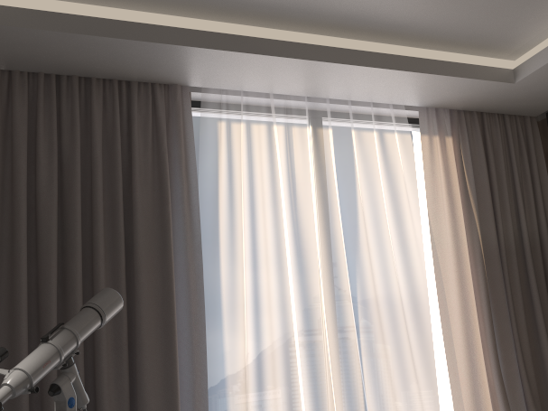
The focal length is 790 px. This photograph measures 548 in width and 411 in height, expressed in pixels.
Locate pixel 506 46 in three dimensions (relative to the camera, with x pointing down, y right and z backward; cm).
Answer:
(-91, 133, -441)

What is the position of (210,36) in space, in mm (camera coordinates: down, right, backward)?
(-805, -299, -3806)

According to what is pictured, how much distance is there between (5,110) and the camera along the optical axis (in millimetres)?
3953

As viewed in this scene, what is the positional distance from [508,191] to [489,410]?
4.61ft

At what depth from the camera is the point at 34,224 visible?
3927 mm

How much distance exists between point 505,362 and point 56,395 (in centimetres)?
271

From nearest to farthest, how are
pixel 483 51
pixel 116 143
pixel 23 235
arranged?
pixel 23 235 < pixel 116 143 < pixel 483 51

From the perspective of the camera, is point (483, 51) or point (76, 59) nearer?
point (76, 59)

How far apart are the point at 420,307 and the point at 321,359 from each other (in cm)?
73

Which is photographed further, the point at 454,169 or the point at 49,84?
the point at 454,169

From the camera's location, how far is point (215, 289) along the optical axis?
4206mm

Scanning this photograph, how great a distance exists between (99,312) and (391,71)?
1.95 meters

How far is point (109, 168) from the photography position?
13.4ft

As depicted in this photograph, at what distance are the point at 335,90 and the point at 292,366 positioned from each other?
5.03 ft

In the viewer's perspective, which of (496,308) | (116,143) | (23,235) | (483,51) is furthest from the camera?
(496,308)

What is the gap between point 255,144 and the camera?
14.5ft

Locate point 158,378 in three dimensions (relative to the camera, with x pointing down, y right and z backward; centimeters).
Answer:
(80, -53, -388)

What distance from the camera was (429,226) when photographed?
15.7 feet

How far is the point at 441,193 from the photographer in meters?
4.83

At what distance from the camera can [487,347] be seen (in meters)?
4.67

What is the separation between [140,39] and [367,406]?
232 cm

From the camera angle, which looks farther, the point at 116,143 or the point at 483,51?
the point at 483,51

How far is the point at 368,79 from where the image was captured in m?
4.32
